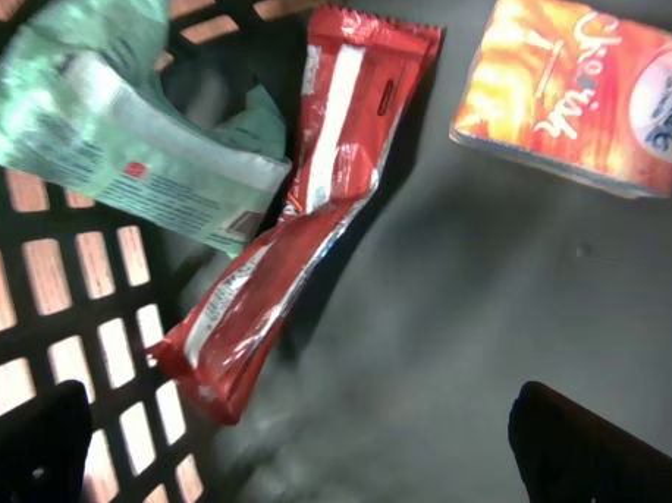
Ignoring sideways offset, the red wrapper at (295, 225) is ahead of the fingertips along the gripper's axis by ten centimetres.
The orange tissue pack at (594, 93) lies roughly fourteen centimetres from the fingertips.
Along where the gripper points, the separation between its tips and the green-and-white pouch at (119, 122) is six centimetres.
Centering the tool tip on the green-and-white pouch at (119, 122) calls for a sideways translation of five centimetres to the left.
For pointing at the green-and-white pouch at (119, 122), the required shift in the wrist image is up.
